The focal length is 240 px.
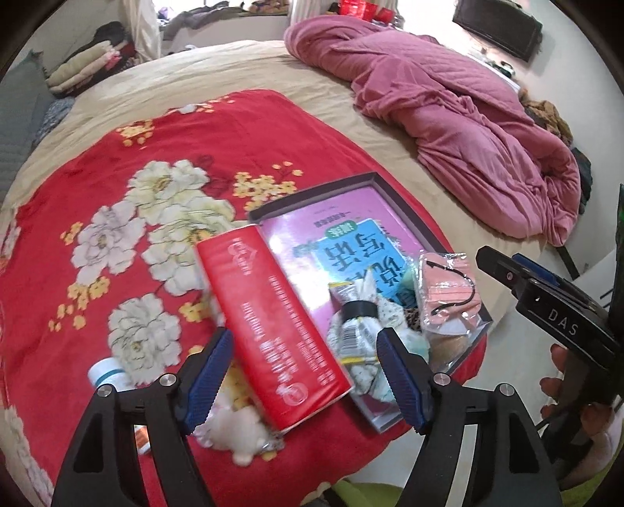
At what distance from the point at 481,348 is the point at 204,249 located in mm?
396

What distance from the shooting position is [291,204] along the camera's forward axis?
0.330m

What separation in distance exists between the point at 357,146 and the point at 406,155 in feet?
0.425

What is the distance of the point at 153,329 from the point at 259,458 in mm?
183

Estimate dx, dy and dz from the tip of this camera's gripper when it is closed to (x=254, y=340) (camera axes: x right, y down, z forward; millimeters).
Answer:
(-40, 21, 43)

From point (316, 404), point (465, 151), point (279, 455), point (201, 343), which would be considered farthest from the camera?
point (465, 151)

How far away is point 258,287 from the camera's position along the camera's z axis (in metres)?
0.196

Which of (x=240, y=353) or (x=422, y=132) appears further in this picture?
(x=422, y=132)

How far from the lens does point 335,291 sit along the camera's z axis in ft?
0.893

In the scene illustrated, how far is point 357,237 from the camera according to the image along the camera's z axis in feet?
1.083

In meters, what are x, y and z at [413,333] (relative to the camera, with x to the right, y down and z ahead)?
(0.110, 0.069, 0.226)

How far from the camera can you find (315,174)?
388 mm

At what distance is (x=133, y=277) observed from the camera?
25.7 cm

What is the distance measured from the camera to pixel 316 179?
15.02 inches

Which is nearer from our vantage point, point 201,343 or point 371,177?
point 201,343

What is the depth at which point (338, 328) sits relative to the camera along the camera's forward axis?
0.257 metres

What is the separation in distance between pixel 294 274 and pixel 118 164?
0.437 metres

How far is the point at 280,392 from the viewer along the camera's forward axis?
0.516 ft

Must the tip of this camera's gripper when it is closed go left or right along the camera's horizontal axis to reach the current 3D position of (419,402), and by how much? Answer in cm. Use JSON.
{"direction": "right", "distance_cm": 3.9}

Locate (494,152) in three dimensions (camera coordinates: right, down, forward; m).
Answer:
(0.390, -0.240, 0.347)

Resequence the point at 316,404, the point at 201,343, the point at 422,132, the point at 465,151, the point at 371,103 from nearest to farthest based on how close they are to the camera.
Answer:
the point at 316,404, the point at 201,343, the point at 465,151, the point at 422,132, the point at 371,103

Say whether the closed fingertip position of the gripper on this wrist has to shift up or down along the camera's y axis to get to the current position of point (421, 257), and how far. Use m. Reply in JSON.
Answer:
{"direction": "up", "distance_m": 0.045}

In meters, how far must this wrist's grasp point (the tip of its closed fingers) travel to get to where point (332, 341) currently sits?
0.129

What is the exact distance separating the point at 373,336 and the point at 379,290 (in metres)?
0.093

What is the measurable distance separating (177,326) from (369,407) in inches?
9.06

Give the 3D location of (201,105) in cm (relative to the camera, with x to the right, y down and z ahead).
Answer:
(-26.5, -40.2, 45.6)
